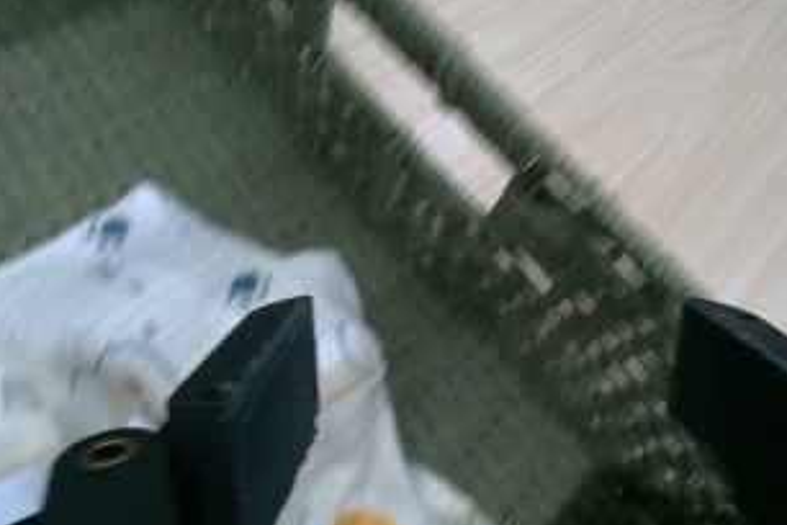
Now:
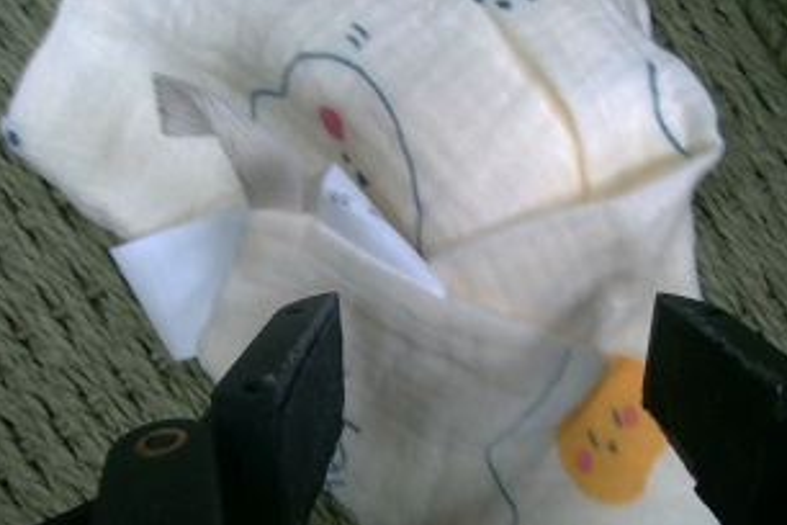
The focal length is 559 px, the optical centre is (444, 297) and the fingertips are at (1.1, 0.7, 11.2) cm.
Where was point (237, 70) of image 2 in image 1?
[60, 361]
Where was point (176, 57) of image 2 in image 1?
[9, 357]
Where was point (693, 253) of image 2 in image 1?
[395, 434]
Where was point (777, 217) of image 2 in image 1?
[463, 398]
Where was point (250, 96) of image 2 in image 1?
[70, 378]
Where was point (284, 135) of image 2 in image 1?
[96, 401]
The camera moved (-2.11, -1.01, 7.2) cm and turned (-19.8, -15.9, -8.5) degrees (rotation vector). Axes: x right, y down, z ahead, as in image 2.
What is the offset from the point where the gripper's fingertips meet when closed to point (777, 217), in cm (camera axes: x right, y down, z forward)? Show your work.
In image 1: (463, 398)
Lens distortion: small
Corrected for the turn = (463, 398) rotated by (19.8, 15.9, 8.5) degrees = (623, 216)
Shift in x = 623 − 777 = -154 px
Pixels from centre = 623 − 444 = 179 px
Depth = (focal length × move right − pixels from centre × move ahead) ÷ shift = (559 × (-2.11) − 179 × 7.2) ÷ (-154) = (-1179.49 − 1288.8) ÷ (-154) = -2468.29 ÷ (-154) = 16.0 cm
Right of the camera = (x − centre x) × depth ÷ focal length = (777 − 444) × 16.0 ÷ 559 = 9.5 cm
Down from the camera = (y − centre y) × depth ÷ focal length = (217 − 297) × 16.0 ÷ 559 = -2.3 cm
From the fingertips = (right, down, depth) − fingertips = (9.5, -2.3, 16.0) − (1.1, 0.7, 11.2) = (8.4, -3.0, 4.8) cm
Is that point where the fingertips would close? no
